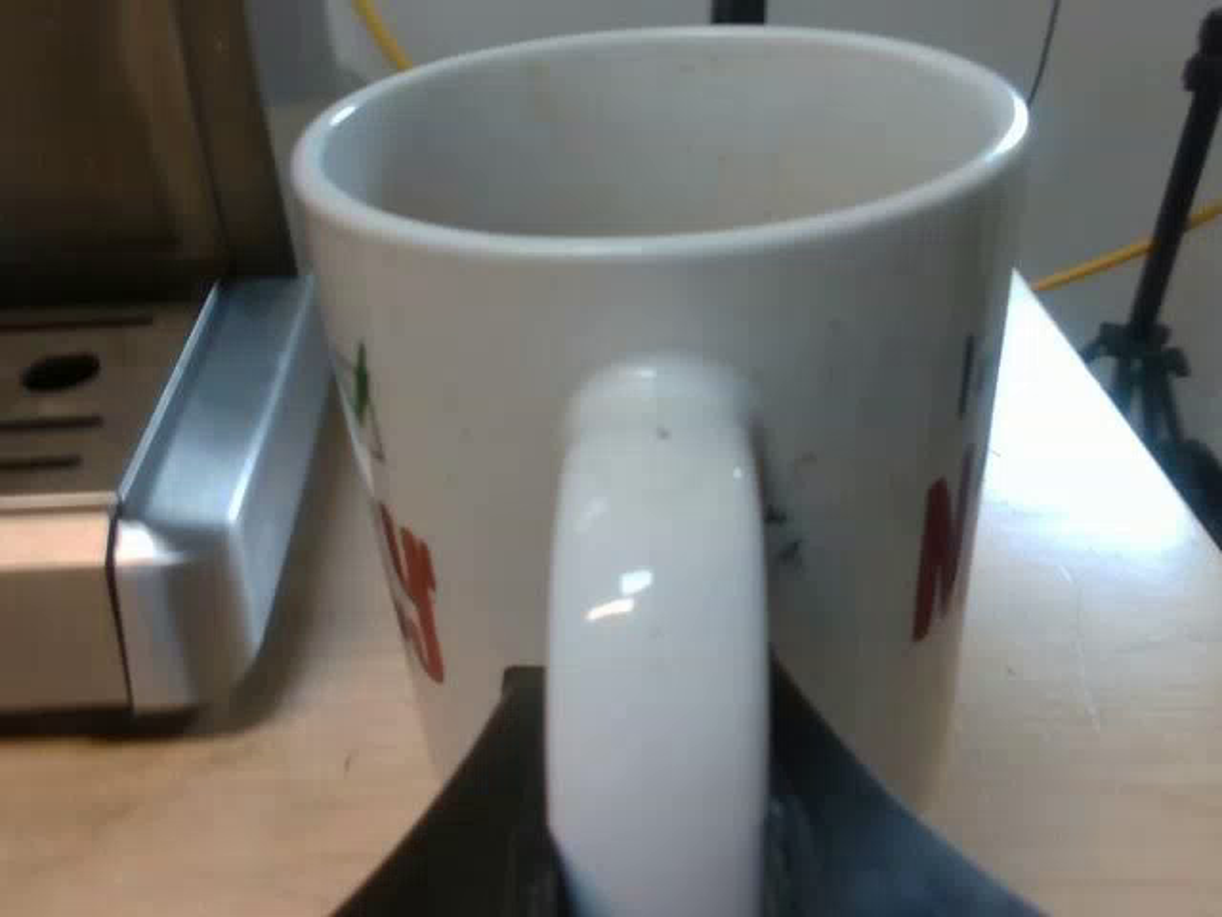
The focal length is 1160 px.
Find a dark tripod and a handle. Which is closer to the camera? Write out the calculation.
Dark tripod: pixel (1154, 283), depth ≈ 107.2 cm
Handle: pixel (659, 631), depth ≈ 8.7 cm
Comparison: 8.7 < 107.2
Closer to the camera: handle
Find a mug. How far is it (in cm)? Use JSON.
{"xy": [669, 287], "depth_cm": 10.7}
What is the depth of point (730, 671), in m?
0.09
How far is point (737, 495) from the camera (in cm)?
9.7
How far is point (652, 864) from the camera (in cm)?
8.1
